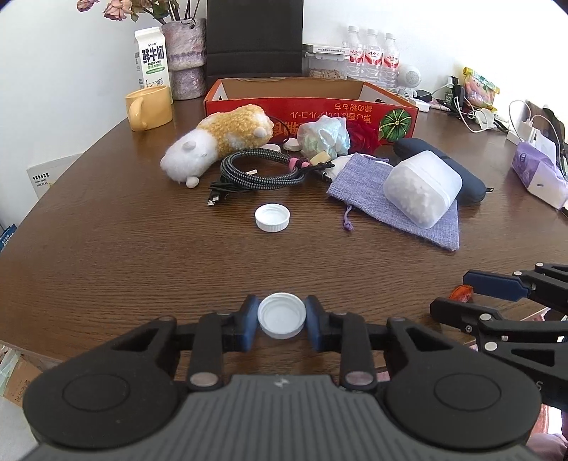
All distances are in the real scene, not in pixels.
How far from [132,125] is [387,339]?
497mm

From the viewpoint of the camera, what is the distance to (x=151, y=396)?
0.047 m

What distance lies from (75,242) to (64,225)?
0.050 metres

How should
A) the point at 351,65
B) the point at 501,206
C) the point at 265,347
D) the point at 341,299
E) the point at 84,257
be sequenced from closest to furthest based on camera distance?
the point at 265,347 < the point at 341,299 < the point at 84,257 < the point at 501,206 < the point at 351,65

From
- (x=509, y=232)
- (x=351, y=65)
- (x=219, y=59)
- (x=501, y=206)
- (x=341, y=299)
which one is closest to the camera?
(x=341, y=299)

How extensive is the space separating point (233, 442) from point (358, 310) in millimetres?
146

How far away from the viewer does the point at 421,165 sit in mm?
221

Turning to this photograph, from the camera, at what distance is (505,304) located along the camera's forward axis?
16.4 centimetres

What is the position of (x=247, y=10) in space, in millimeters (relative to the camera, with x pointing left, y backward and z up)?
(88, -486, 576)

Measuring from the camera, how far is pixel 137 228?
22.8 centimetres

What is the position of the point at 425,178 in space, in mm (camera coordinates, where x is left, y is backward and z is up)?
(-129, -210, 53)

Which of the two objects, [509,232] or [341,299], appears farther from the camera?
[509,232]

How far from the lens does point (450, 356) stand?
0.059 m

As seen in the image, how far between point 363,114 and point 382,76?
1.603 feet

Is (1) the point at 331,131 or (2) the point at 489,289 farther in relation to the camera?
(1) the point at 331,131

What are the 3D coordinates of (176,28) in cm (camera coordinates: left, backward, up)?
(27.1, -47.9, 53.2)

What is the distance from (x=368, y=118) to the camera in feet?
1.157

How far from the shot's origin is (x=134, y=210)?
0.250 meters

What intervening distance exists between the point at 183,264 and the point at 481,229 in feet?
1.010

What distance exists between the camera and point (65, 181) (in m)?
0.310

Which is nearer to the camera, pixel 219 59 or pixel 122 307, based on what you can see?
pixel 122 307

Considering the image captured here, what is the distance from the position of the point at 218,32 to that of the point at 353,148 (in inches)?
20.63

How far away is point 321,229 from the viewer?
0.756 ft
